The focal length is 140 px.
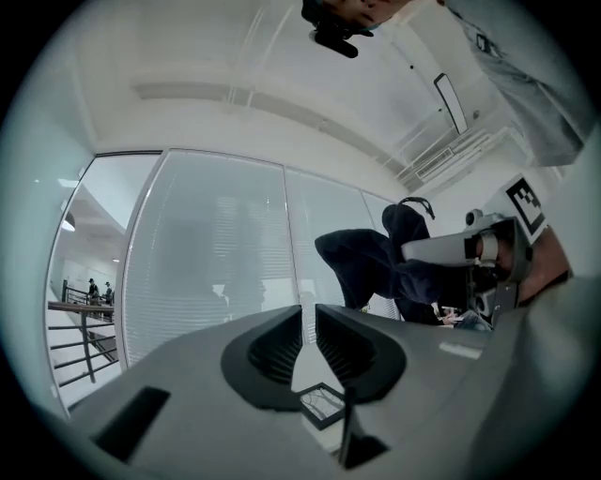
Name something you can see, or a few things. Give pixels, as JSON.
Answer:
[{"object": "cloth", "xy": [372, 259]}]

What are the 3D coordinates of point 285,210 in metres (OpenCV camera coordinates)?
(-0.151, -0.222, 1.108)

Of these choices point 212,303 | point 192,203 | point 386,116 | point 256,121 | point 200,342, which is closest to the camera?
point 200,342

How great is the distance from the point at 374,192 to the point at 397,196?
3.150ft

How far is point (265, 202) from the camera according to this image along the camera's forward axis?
41.53 inches

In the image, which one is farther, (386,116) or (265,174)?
(386,116)

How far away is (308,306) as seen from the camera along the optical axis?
0.89m

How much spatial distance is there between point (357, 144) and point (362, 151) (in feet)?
0.68

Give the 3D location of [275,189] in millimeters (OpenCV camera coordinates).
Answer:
(-239, -408, 1143)

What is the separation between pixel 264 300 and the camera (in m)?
0.79

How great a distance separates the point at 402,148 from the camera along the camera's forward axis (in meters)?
2.23

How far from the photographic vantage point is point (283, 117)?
5.451 feet

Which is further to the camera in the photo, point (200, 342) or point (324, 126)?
point (324, 126)

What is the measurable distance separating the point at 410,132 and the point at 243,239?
10.831 ft

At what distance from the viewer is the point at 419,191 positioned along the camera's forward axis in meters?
2.76

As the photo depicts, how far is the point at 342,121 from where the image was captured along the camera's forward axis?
5.939 ft

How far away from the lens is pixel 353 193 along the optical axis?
170.0cm

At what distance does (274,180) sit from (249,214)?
1.397ft
